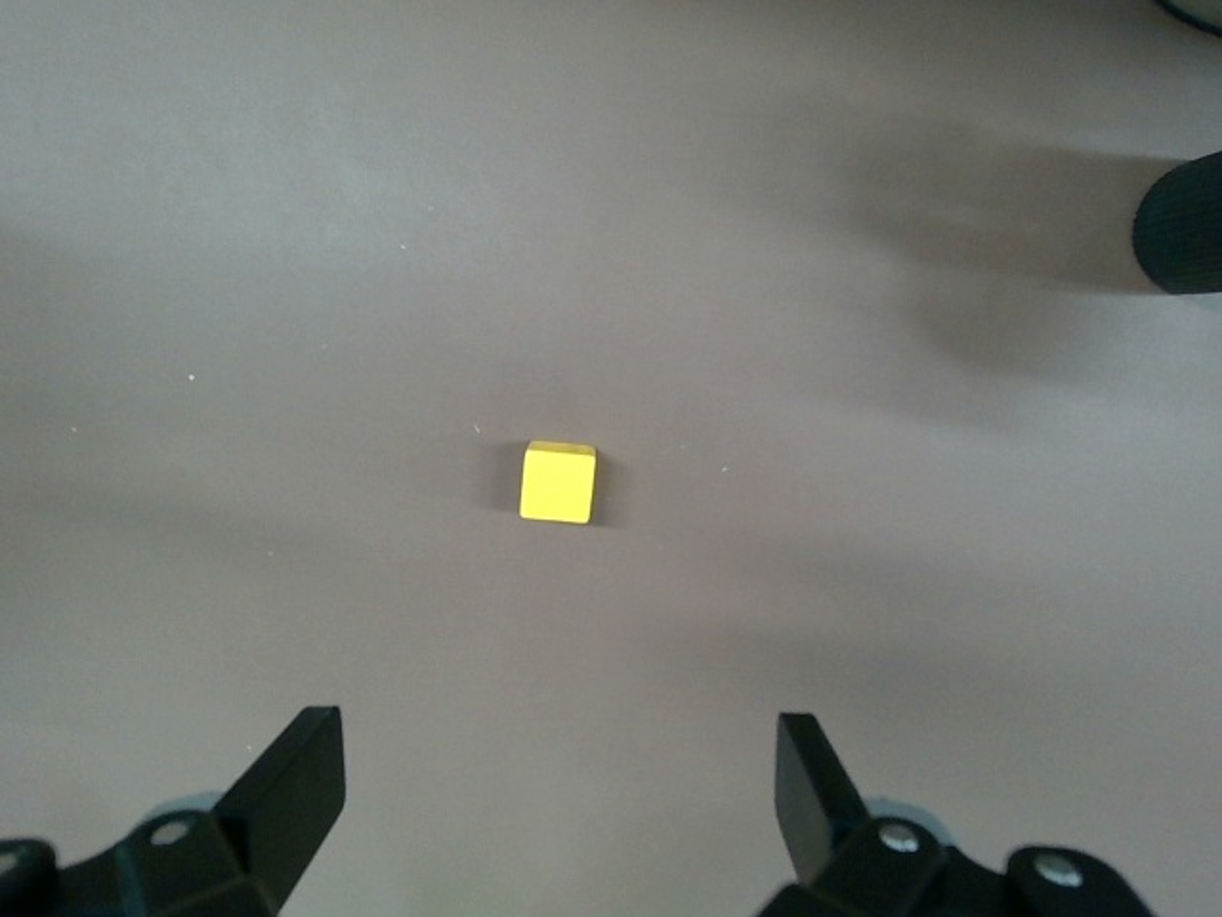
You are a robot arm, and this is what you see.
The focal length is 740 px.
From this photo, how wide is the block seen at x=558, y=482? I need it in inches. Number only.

2.1

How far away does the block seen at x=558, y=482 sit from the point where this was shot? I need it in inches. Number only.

20.6

